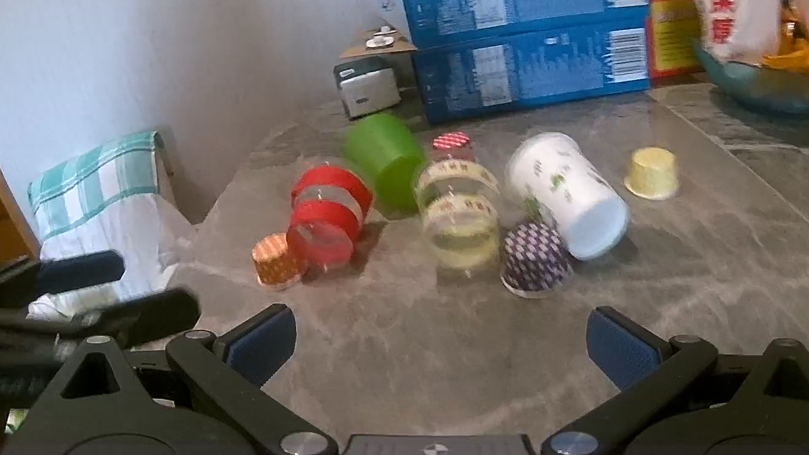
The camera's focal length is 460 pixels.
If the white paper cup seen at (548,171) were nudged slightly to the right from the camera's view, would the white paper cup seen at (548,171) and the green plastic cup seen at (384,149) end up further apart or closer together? Further apart
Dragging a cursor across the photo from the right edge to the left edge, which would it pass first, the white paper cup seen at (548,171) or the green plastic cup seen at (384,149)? The white paper cup
